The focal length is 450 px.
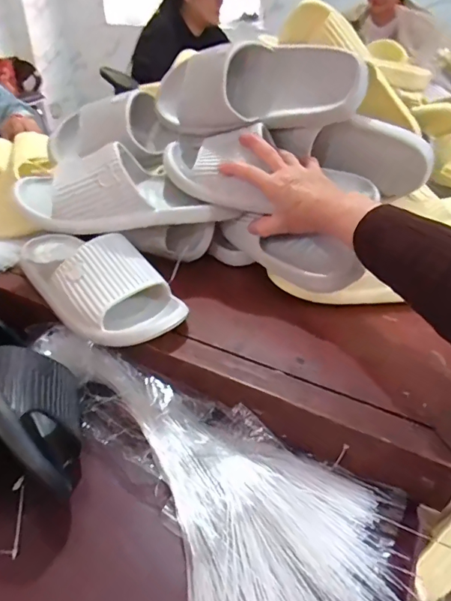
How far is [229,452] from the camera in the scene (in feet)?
1.45

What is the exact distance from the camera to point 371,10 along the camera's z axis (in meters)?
1.86

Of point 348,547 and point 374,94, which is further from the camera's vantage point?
point 374,94

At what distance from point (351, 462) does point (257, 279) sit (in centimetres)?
26.4

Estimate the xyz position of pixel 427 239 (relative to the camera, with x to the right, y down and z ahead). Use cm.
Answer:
(17.4, -5.3, 38.7)

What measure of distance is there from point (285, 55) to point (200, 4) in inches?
49.02

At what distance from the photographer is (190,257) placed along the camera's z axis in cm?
61.5

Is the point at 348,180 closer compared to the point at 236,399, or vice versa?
the point at 236,399

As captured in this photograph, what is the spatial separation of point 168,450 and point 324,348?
0.647ft

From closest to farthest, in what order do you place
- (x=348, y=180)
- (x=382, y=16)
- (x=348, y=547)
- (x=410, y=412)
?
(x=348, y=547) → (x=410, y=412) → (x=348, y=180) → (x=382, y=16)

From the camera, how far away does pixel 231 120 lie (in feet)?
2.00

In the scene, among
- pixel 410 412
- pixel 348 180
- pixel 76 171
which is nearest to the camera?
pixel 410 412

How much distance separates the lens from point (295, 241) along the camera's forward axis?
1.819ft

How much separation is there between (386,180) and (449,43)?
2.308 ft

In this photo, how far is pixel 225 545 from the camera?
37.5 cm

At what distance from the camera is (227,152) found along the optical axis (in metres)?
0.57

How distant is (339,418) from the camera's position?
1.357 feet

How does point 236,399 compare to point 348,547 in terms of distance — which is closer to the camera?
point 348,547

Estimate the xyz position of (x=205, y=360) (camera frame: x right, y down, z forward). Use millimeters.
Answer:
(-21, 64, 477)

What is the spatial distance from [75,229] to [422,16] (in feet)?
3.36

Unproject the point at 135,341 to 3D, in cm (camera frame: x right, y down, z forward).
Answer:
(-9.8, 4.5, 48.9)

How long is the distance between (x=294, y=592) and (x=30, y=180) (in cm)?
53.3

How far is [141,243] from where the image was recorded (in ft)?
2.02
